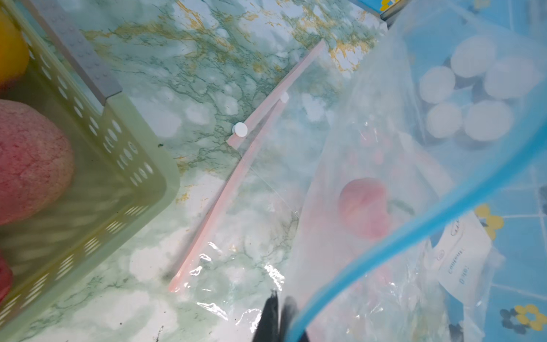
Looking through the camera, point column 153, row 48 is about 247 mm away.
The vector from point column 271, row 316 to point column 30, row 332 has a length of 191 mm.
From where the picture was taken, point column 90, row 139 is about 195 mm away.
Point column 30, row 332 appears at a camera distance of 165 mm.
